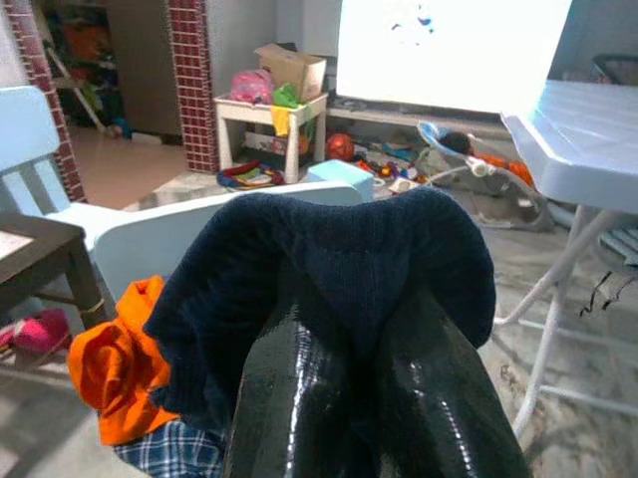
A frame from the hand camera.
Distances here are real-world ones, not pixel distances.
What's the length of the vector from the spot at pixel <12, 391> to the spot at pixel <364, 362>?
Roughly 48.7 inches.
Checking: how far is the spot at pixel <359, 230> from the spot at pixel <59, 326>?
Roughly 47.3 inches.
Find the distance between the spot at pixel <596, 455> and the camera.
Roughly 37.3 inches.
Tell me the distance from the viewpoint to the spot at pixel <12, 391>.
Roughly 38.5 inches.
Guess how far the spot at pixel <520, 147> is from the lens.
Roughly 24.3 inches.
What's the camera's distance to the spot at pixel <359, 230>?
Roughly 2.7 inches.
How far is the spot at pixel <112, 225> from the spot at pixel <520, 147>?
Roughly 23.3 inches.
